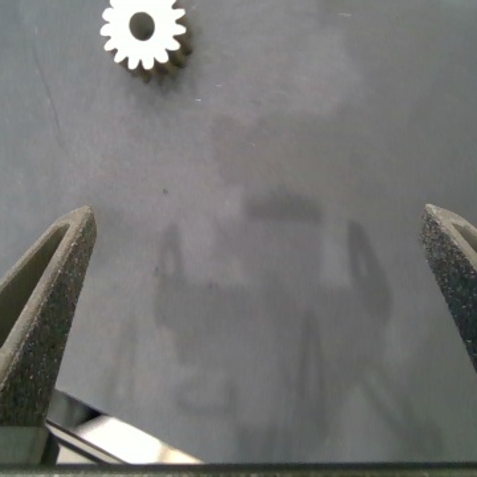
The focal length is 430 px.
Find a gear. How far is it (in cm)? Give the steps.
Pixel: (146, 28)
Edges: (107, 40), (187, 40)
Span in the image = 187 - 107 = 80 px
Actual span ≈ 4.0 cm
Depth = focal length · actual span / span in the image = 430 · 4.0 / 80 = 21.5 cm
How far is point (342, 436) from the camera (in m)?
0.25
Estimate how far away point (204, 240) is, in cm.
24.4
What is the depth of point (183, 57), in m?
0.23
